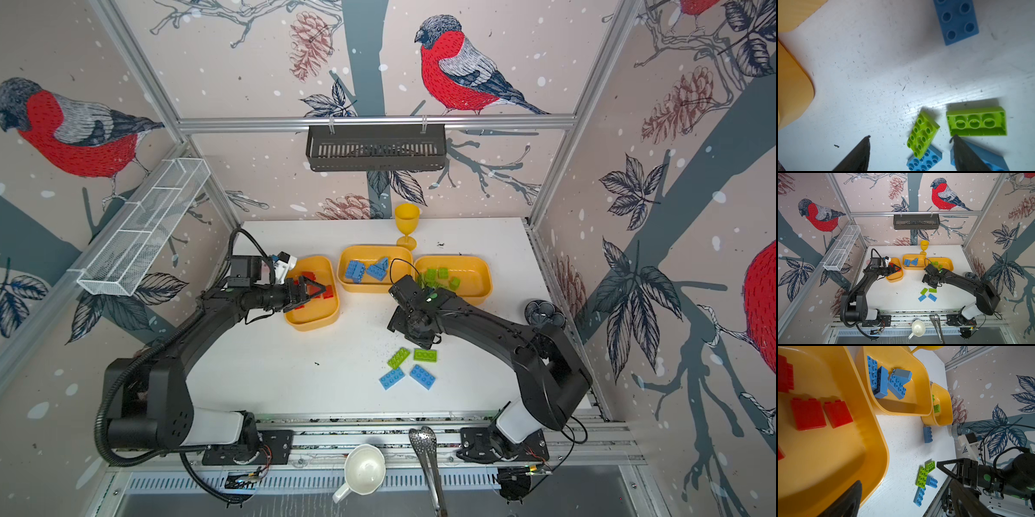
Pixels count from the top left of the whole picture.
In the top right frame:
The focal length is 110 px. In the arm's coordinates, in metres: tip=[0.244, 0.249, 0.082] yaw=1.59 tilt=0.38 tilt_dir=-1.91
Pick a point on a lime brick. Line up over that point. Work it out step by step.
Lime brick: pixel (923, 134)
Going straight down, the gripper lands at: (928, 100)
Offset right in the picture: about -0.002 m
Offset up in the picture: about -0.042 m
Picture right, in the arm's axes = (cos(yaw), sin(yaw)) = (cos(1.59), sin(1.59)) = (-0.019, 1.000)
Picture up, in the arm's axes = (-sin(yaw), cos(yaw)) = (-1.000, -0.019)
Move = offset right * picture right + offset up * picture up = -0.002 * (-0.019, 1.000) + (-0.042) * (-1.000, -0.019) = (0.042, -0.001) m
Target = tip + move = (0.244, 0.249) + (0.042, -0.001) = (0.286, 0.248) m
Length of the move = sqrt(0.042^2 + (-0.001)^2) = 0.042 m
Lined up already (within 0.02 m)? 0.042 >= 0.02, so no
